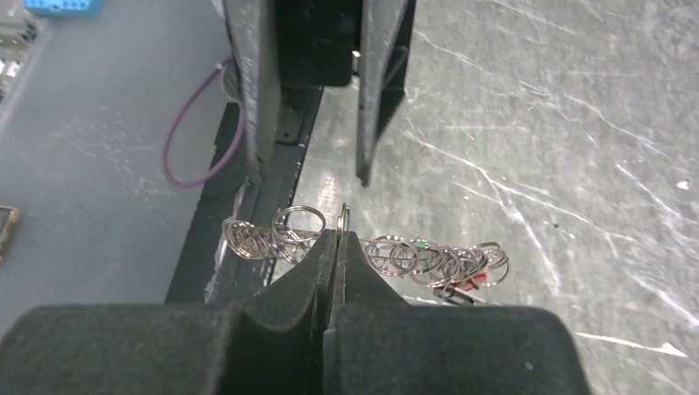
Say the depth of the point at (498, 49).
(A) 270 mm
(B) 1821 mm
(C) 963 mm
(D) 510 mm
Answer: D
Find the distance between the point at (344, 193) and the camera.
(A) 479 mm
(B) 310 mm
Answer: A
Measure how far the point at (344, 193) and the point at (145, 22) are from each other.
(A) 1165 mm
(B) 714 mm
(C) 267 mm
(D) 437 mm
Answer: D
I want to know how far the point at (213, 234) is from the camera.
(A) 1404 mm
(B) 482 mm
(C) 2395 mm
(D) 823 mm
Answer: B
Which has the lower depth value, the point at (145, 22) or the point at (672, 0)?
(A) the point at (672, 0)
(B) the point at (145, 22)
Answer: A
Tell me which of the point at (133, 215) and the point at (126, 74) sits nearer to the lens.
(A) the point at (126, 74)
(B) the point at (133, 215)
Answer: B
